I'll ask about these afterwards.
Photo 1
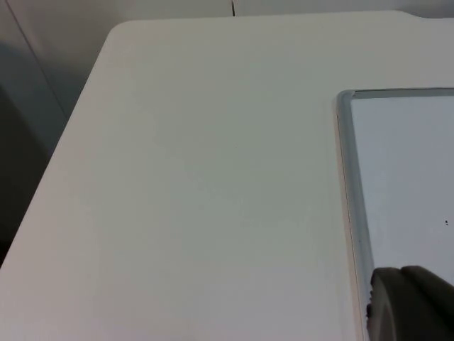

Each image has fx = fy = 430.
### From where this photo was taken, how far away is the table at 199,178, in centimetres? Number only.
51.6

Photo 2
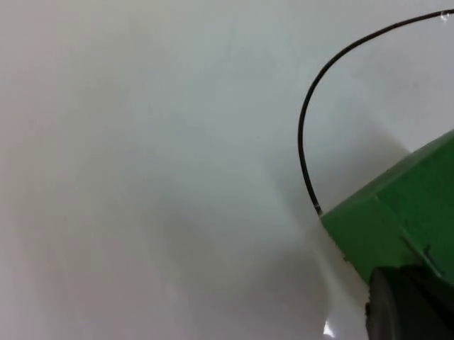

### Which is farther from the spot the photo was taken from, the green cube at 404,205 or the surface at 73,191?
surface at 73,191

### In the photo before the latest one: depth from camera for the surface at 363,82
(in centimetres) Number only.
60.8

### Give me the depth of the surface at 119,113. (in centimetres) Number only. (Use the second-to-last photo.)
61.3

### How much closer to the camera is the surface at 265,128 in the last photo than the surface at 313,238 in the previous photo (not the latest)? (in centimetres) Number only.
26.5

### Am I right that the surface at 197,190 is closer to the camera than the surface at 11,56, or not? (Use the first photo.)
Yes

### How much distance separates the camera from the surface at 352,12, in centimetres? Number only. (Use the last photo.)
20.1

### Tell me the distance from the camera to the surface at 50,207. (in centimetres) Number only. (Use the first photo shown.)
50.5

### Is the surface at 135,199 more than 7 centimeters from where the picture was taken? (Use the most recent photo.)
Yes

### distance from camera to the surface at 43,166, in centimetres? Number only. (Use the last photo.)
16.9

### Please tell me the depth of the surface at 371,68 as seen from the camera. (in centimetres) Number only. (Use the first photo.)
62.7

